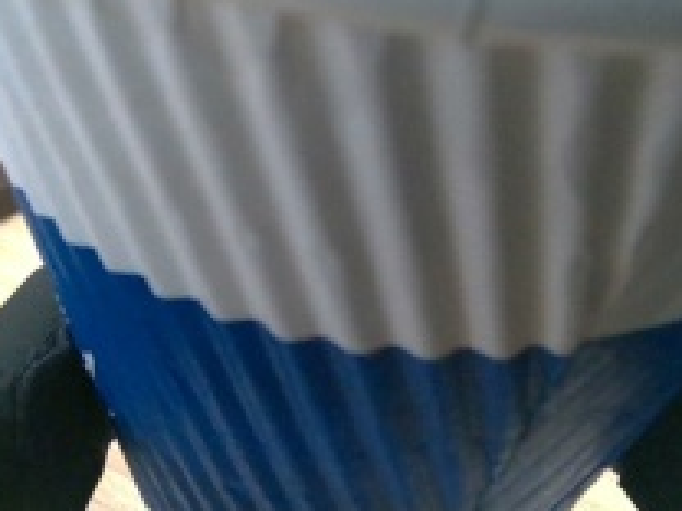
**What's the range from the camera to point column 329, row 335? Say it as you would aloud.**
forty-eight millimetres

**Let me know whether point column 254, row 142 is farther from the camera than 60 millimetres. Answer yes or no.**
no

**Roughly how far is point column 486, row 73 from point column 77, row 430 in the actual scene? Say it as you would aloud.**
sixty-one millimetres

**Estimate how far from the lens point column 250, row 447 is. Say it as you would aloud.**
fifty-eight millimetres

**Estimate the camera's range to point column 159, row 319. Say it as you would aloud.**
fifty-two millimetres

